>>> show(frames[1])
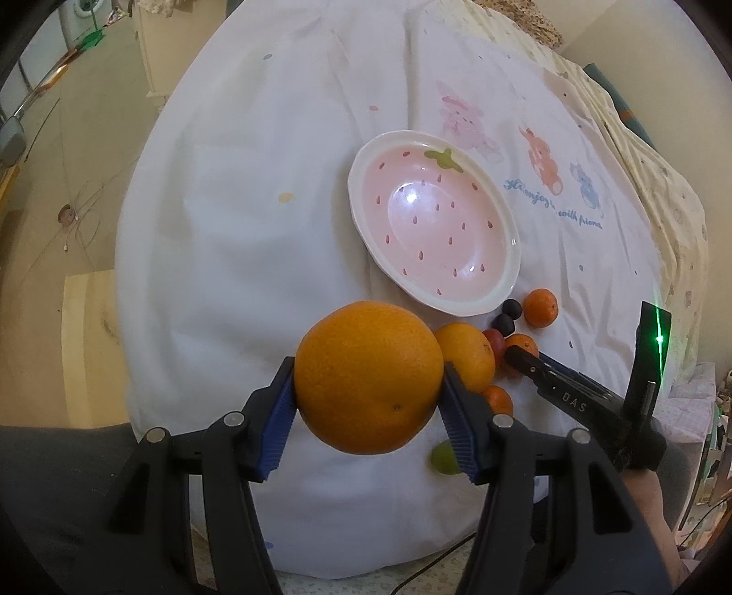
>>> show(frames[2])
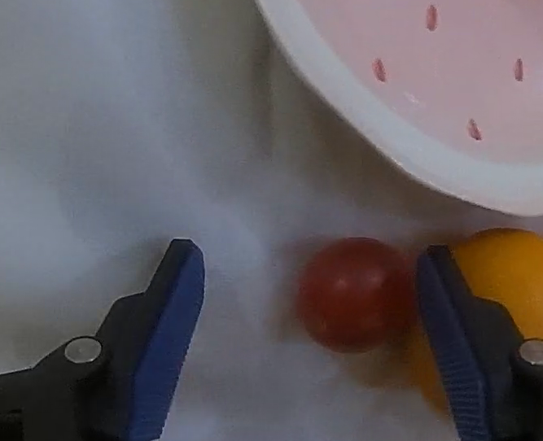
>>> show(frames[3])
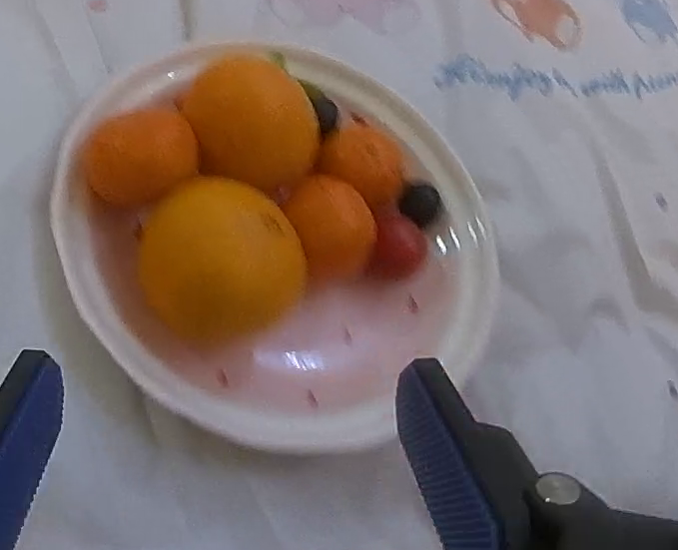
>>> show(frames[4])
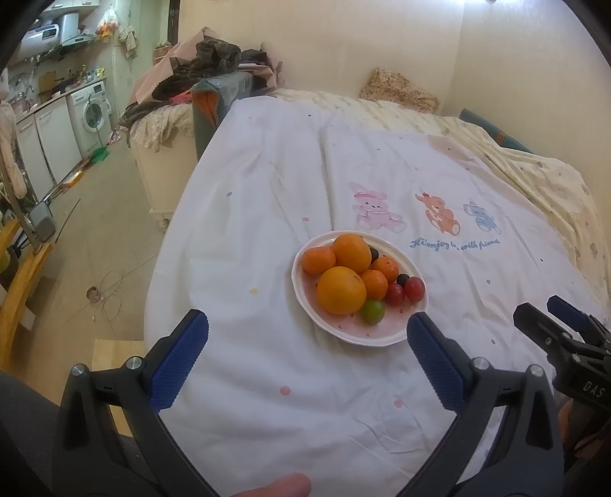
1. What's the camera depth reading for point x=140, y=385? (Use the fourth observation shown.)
5.3 cm.
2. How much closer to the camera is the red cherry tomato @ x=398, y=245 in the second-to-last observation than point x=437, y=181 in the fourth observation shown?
32.1 cm.
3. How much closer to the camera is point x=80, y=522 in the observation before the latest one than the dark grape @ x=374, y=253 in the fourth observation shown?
16.9 cm.
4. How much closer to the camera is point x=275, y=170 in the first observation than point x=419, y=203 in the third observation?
9.3 cm.
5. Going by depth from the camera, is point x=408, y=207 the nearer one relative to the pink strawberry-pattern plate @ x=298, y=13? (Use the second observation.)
No.
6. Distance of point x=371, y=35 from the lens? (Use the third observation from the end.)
13.6 cm.
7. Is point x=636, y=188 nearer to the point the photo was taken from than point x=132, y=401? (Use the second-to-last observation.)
No.
